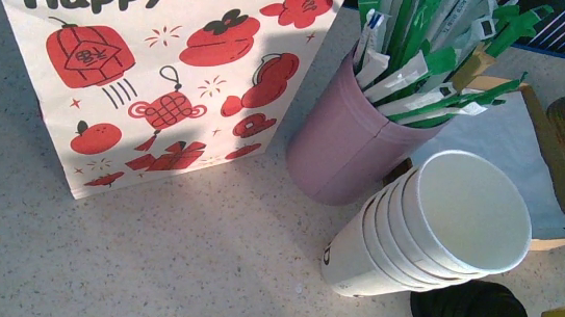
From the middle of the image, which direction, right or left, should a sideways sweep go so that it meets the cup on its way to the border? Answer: right
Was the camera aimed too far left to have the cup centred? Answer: yes
